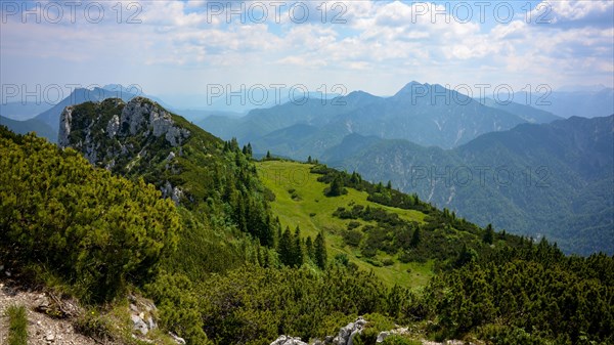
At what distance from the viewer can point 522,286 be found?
24.8m

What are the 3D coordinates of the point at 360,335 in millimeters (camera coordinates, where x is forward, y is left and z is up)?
(22609, -3197, -9682)

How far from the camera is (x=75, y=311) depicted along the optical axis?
49.3 ft

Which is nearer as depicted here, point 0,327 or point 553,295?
point 0,327

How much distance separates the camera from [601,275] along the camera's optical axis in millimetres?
29703

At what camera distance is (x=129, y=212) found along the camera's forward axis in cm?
1797

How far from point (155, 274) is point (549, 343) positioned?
20772 millimetres

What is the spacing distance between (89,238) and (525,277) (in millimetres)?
26131

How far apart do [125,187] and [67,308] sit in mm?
8306

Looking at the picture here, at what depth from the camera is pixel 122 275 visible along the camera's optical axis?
17.2 meters

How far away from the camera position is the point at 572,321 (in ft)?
69.9

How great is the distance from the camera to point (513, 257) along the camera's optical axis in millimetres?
38969

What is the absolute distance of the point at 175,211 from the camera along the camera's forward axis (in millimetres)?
22500

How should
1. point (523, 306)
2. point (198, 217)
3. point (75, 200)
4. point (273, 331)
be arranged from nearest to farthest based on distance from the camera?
point (75, 200) → point (523, 306) → point (273, 331) → point (198, 217)

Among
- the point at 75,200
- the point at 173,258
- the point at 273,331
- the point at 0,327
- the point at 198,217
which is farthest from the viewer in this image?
the point at 198,217

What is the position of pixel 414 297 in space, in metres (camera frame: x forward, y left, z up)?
(28.11, -7.99, -9.24)

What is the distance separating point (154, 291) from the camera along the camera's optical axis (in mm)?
20812

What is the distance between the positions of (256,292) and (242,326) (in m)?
4.46

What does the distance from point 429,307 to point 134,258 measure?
18755 mm

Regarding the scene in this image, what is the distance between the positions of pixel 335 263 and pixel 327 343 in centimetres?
5331

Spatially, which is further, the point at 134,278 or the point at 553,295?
the point at 553,295

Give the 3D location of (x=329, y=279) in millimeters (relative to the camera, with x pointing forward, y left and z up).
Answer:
(39156, -2267, -11073)

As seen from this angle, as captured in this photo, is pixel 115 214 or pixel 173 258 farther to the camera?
pixel 173 258
